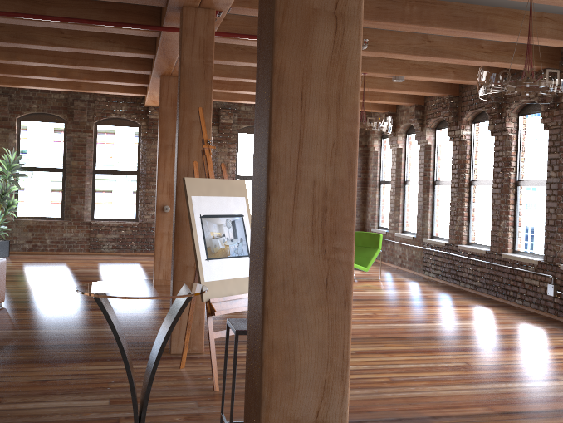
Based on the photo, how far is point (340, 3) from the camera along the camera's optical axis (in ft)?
7.56

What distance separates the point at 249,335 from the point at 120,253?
13.5 meters

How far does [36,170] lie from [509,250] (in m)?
9.71

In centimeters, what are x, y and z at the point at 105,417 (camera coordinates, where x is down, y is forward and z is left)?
(132, 485, 112)

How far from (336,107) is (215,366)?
3592 mm

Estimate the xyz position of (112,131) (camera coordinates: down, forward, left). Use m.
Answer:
(-1.67, 15.63, 3.51)

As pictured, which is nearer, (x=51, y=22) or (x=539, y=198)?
(x=51, y=22)

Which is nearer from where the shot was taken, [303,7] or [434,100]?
[303,7]

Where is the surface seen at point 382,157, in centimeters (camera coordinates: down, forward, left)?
(-119, 1605, -222)

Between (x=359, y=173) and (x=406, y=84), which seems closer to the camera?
(x=406, y=84)

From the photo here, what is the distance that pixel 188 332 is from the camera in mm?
6099

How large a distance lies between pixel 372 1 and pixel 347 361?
520cm

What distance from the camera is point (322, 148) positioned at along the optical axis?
91.0 inches

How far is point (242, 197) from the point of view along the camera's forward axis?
6131mm

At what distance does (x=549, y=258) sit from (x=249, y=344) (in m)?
7.52

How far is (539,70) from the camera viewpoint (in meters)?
5.40

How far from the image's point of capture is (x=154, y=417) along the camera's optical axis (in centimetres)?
486

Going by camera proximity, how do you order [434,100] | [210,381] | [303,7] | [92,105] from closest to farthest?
[303,7] → [210,381] → [434,100] → [92,105]

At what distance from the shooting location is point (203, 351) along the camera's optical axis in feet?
22.3

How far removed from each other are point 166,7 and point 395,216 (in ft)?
29.0

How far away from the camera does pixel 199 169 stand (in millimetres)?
6626

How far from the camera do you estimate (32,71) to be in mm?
11894

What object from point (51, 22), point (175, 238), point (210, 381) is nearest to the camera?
point (210, 381)
